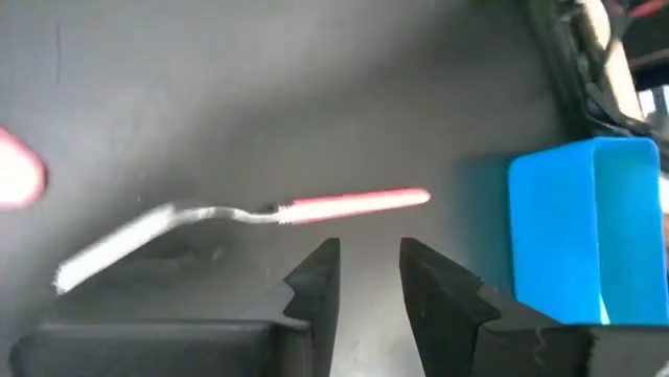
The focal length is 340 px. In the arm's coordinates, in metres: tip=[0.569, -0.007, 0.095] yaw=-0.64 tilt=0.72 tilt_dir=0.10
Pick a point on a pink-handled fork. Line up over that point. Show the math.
Pink-handled fork: pixel (283, 213)
Spot straight below the gripper: (271, 243)
Gap right in the picture ≈ 0.006 m
Gap up in the picture ≈ 0.016 m
Picture right, in the arm's axes = (cos(yaw), sin(yaw)) = (cos(-0.64), sin(-0.64)) = (0.802, -0.597)
Picture up, in the arm's axes = (-sin(yaw), cos(yaw)) = (0.597, 0.802)
Move = gap right × picture right + gap up × picture up = 0.006 × (0.802, -0.597) + 0.016 × (0.597, 0.802) = (0.014, 0.009) m
New position = tip + move = (0.569, -0.007) + (0.014, 0.009) = (0.583, 0.002) m
Distance to move = √(0.014² + 0.009²) = 0.017 m
Already lined up (within 0.02 m)? 0.017 < 0.02, so yes
